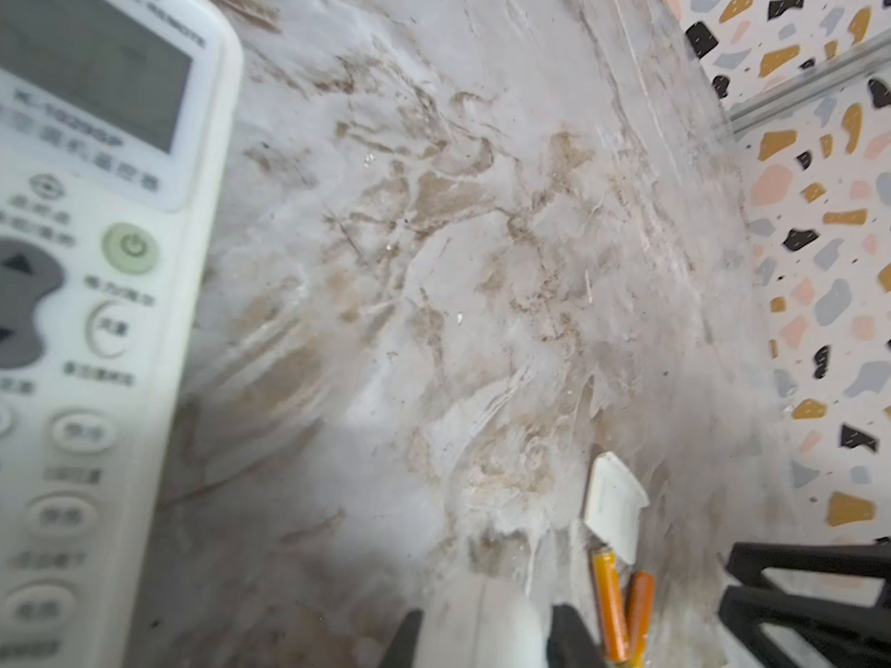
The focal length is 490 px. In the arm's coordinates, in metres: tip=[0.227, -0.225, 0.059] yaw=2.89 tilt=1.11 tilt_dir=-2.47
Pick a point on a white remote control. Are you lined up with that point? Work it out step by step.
White remote control: pixel (17, 93)
Where the gripper would land if lowered straight down: (328, 621)
Error right in the picture ≈ -0.081 m
Error up in the picture ≈ 0.081 m
Picture right, in the arm's axes = (cos(yaw), sin(yaw)) = (cos(2.89), sin(2.89)) = (-0.969, 0.249)
Picture up, in the arm's axes = (-sin(yaw), cos(yaw)) = (-0.249, -0.969)
Move = error right × picture right + error up × picture up = -0.081 × (-0.969, 0.249) + 0.081 × (-0.249, -0.969) = (0.058, -0.099) m
New position = tip + move = (0.227, -0.225) + (0.058, -0.099) = (0.285, -0.324) m
Distance to move = √(0.058² + (-0.099)²) = 0.115 m
Lined up (within 0.02 m)? 0.115 ≥ 0.02, so no
